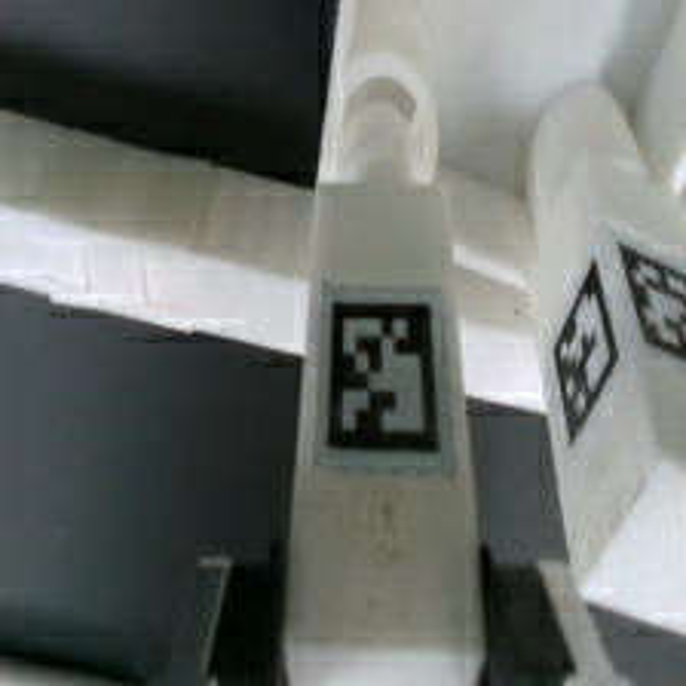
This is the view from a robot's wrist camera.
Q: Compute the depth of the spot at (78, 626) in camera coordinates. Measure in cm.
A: Approximately 33.4 centimeters.
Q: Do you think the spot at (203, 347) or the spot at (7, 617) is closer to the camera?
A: The spot at (203, 347).
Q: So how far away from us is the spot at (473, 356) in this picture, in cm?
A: Approximately 17.0 centimeters.
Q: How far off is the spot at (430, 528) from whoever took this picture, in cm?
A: Approximately 7.3 centimeters.
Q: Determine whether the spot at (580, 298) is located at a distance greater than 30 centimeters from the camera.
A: Nope.
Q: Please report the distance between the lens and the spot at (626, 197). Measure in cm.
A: Approximately 12.5 centimeters.
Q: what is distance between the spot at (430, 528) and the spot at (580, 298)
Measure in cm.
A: Approximately 7.3 centimeters.
